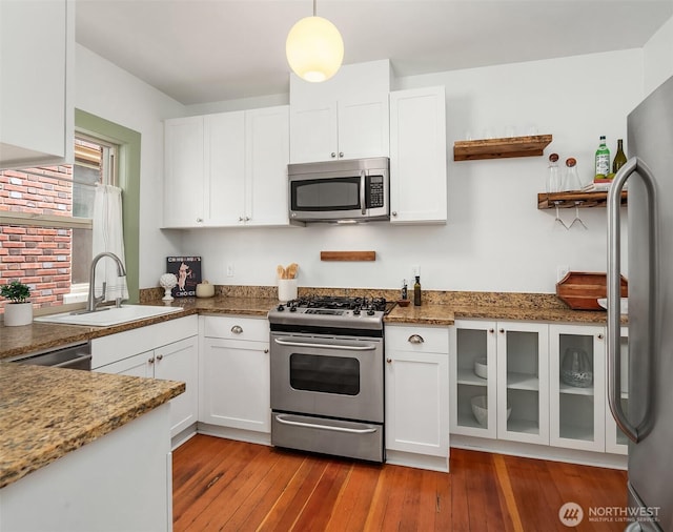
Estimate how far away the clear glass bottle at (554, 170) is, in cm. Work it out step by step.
Edges: (555, 153), (553, 192)
Actual span ~ 26.6 cm
Span in the image = sqrt((555 - 553)**2 + (192 - 153)**2) = 39 px
Focal length ~ 380 px
Depth = focal length * actual span / span in the image = 380 * 26.6 / 39 = 259.2 cm
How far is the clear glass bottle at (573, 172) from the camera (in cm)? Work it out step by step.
Edges: (572, 157), (572, 191)
Actual span ~ 22.8 cm
Span in the image = 191 - 157 = 34 px
Depth = focal length * actual span / span in the image = 380 * 22.8 / 34 = 254.8 cm
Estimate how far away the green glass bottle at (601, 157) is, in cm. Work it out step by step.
Edges: (603, 135), (602, 179)
Actual span ~ 28.5 cm
Span in the image = sqrt((603 - 602)**2 + (179 - 135)**2) = 44 px
Depth = focal length * actual span / span in the image = 380 * 28.5 / 44 = 246.1 cm
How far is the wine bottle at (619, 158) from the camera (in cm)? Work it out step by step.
Edges: (621, 138), (613, 174)
Actual span ~ 23.7 cm
Span in the image = sqrt((621 - 613)**2 + (174 - 138)**2) = 37 px
Depth = focal length * actual span / span in the image = 380 * 23.7 / 37 = 243.4 cm
